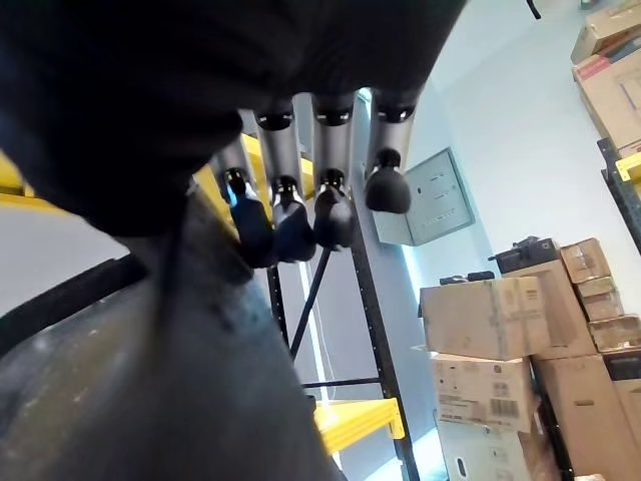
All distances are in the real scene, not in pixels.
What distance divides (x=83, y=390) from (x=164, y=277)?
0.027m

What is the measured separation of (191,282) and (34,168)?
0.040 m

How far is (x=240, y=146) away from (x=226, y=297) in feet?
0.183

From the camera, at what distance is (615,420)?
1128mm

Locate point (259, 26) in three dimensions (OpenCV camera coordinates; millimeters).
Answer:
(-8, -38, 53)

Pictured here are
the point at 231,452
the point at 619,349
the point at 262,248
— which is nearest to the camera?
the point at 231,452

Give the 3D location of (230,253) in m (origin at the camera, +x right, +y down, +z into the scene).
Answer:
(-0.020, -0.001, 0.086)

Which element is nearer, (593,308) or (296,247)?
(296,247)

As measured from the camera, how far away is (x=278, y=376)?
7.5 cm

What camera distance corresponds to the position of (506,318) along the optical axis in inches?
41.74

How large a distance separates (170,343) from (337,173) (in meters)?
0.077

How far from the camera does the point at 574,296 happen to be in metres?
1.226

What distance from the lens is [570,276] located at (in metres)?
1.254

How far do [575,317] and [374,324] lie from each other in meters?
0.980

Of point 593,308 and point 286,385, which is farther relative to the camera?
point 593,308

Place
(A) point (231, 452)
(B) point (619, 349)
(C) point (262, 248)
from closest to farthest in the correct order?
(A) point (231, 452) → (C) point (262, 248) → (B) point (619, 349)

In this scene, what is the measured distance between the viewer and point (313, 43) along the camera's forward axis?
63mm

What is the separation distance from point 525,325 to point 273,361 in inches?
53.18

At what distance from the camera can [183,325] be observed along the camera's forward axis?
0.072 metres

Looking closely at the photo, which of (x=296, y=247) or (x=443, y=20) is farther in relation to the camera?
(x=296, y=247)

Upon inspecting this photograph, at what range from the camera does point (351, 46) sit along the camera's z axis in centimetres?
6.8

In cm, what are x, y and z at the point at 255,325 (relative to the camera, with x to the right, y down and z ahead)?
(-1.2, 1.7, 7.9)

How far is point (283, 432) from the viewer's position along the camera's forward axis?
67 mm
